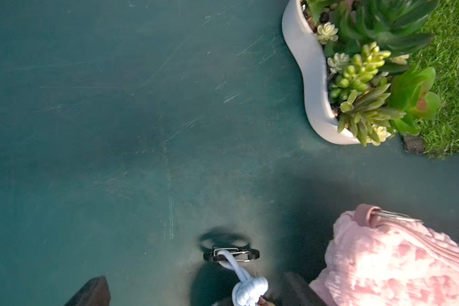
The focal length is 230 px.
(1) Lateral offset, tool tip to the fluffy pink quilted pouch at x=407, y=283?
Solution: right by 14.2 centimetres
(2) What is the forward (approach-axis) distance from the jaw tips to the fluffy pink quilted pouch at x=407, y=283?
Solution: 3.4 centimetres
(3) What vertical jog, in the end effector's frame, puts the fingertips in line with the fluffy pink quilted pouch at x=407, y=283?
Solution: down by 5.4 centimetres
